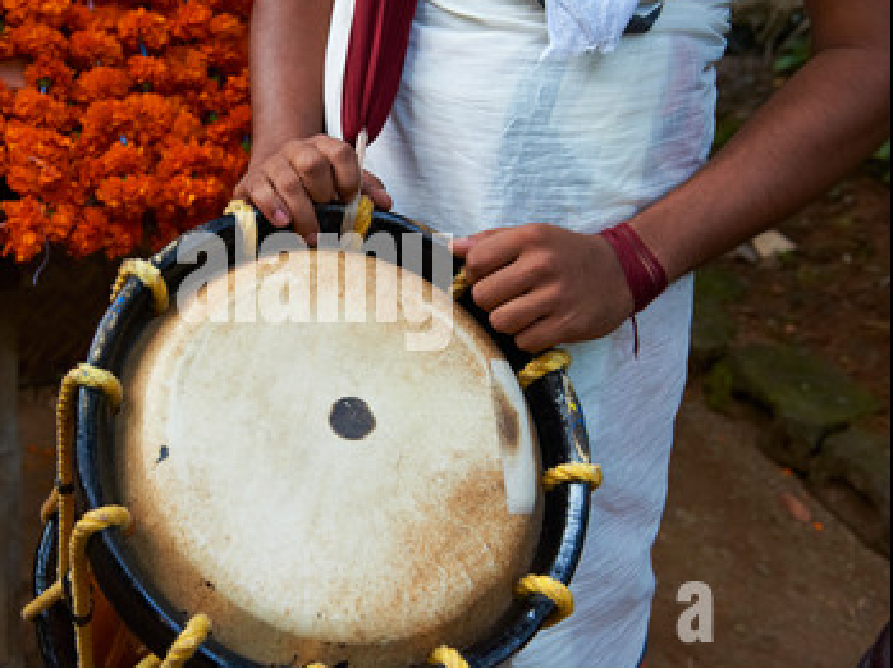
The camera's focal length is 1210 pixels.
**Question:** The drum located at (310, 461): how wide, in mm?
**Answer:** 299 mm

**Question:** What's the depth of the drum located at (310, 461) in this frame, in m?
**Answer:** 0.676 m

